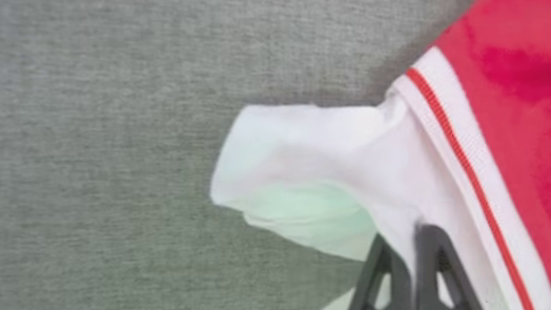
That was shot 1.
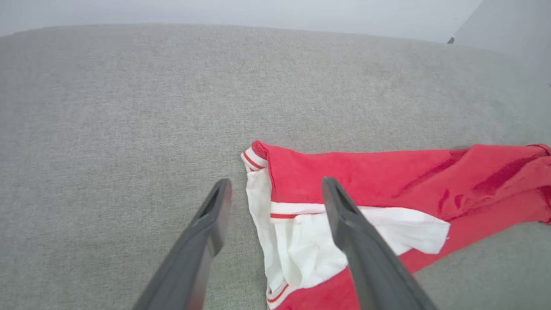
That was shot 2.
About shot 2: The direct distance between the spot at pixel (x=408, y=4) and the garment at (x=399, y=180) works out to 53.0 centimeters.
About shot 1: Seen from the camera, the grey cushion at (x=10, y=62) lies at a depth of 15.8 centimeters.
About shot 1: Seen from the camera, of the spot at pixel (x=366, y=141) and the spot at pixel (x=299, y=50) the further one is the spot at pixel (x=299, y=50).
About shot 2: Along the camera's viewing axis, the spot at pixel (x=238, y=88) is 28.0 centimeters out.
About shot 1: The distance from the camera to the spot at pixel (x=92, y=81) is 15.8 centimeters.
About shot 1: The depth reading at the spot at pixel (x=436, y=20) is 15.4 centimeters.
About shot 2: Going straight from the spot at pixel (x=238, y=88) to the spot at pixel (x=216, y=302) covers 22.4 centimeters.
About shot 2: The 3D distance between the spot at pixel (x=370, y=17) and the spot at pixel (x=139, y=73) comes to 54.2 centimeters.
